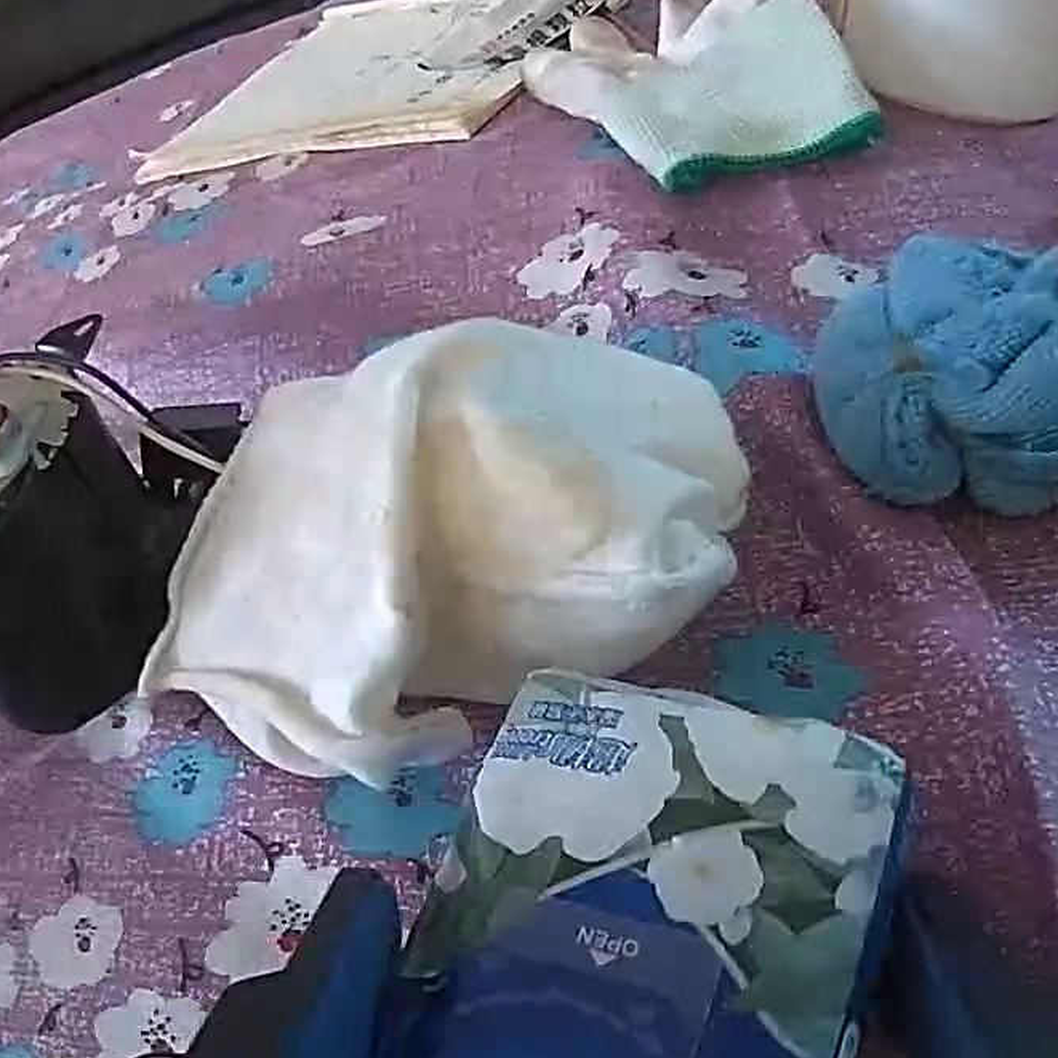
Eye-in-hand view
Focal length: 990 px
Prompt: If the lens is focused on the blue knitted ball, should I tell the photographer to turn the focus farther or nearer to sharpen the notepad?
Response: Farther

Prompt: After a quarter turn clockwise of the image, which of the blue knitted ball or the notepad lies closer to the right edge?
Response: The notepad

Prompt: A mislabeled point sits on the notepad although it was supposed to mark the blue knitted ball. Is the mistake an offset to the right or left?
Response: Left

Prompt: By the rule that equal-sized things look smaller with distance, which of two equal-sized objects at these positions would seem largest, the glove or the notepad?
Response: The glove

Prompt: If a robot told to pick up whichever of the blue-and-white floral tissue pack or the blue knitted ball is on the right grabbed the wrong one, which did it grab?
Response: The blue-and-white floral tissue pack

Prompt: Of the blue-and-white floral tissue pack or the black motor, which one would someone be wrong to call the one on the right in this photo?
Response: The black motor

